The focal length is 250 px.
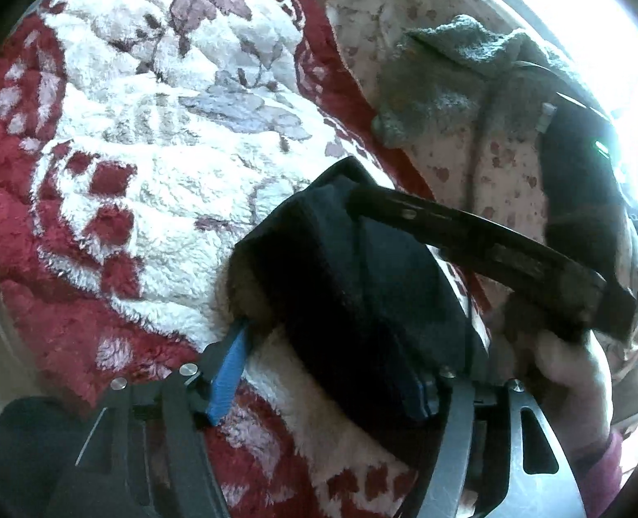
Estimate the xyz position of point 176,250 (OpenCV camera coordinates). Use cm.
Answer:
(-7.0, -0.4, 11.0)

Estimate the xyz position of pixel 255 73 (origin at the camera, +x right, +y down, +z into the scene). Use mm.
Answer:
(-75, -223, 238)

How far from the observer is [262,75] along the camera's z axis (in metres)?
0.247

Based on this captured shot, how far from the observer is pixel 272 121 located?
212mm

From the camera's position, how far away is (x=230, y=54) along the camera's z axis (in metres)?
0.198

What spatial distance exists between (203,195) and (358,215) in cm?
8.8

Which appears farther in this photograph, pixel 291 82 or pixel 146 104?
pixel 291 82

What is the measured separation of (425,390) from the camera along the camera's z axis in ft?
0.230

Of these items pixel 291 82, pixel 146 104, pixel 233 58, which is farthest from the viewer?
pixel 291 82

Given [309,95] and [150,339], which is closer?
[150,339]

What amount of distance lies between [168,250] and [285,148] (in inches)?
5.19

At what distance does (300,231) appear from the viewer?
11.1 cm

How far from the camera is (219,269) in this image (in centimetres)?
12.2

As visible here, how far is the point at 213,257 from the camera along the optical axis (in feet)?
0.402

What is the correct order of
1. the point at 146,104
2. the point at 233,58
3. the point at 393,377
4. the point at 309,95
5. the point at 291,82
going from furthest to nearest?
the point at 309,95 → the point at 291,82 → the point at 233,58 → the point at 146,104 → the point at 393,377

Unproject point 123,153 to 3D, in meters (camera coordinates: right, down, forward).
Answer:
(-0.119, -0.065, 0.111)

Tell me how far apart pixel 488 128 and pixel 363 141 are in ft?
0.860

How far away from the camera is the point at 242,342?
0.100 meters

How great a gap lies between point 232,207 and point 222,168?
1.24 inches

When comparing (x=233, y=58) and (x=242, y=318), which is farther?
(x=233, y=58)

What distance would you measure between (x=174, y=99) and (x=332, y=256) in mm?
190

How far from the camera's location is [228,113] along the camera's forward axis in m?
0.181
